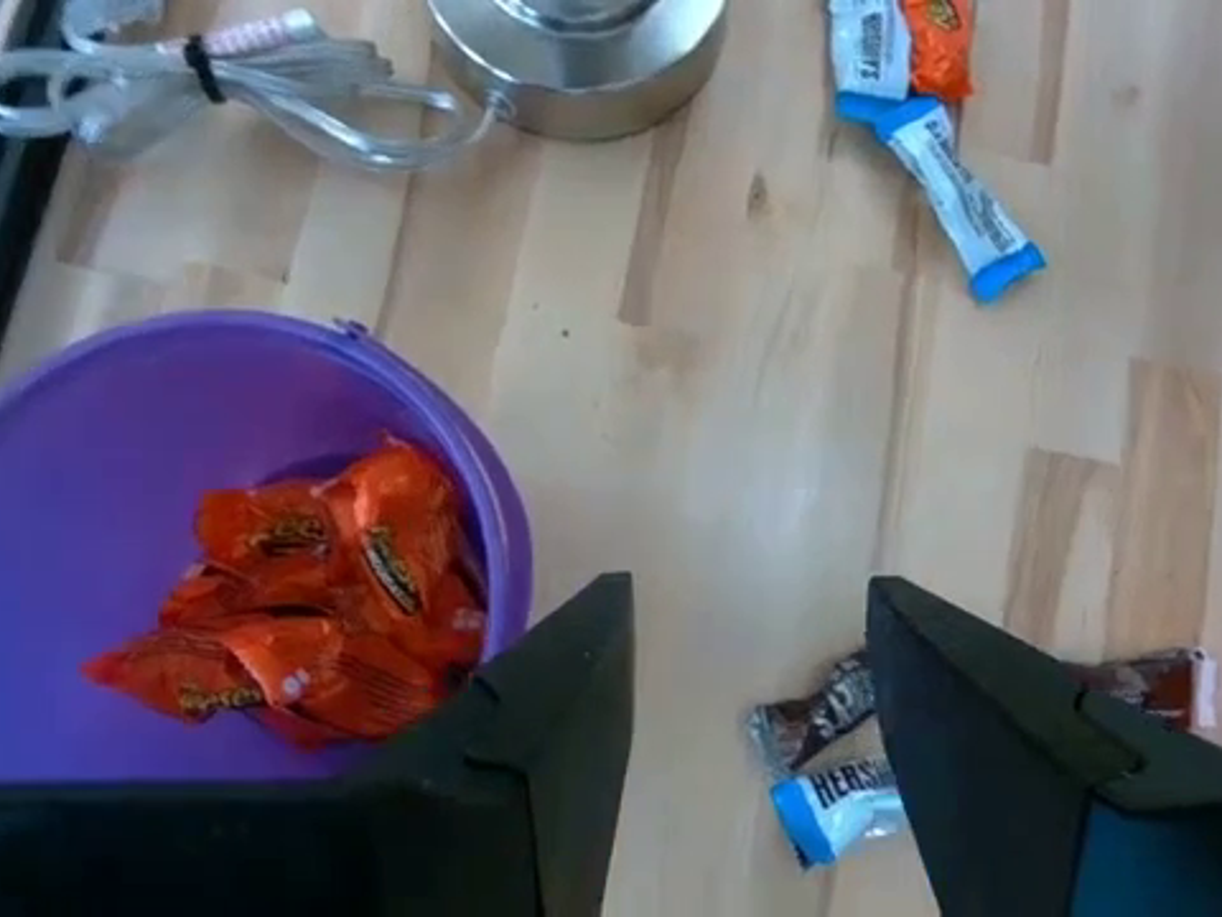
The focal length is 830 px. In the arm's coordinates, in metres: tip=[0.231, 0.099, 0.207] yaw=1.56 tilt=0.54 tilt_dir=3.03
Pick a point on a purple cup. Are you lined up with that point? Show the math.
Purple cup: pixel (138, 485)
Spot straight below the gripper: (677, 617)
Error right in the image: about -0.171 m
Error up in the image: about 0.040 m
Image right, in the arm's axes = (cos(yaw), sin(yaw)) = (cos(1.56), sin(1.56)) = (0.011, 1.000)
Image up, in the arm's axes = (-sin(yaw), cos(yaw)) = (-1.000, 0.011)
Move = error right * image right + error up * image up = -0.171 * (0.011, 1.000) + 0.040 * (-1.000, 0.011) = (-0.042, -0.171) m
New position = tip + move = (0.231, 0.099) + (-0.042, -0.171) = (0.189, -0.072) m
Length of the move = sqrt((-0.042)^2 + (-0.171)^2) = 0.176 m
Lined up (within 0.02 m)? 0.176 >= 0.02, so no
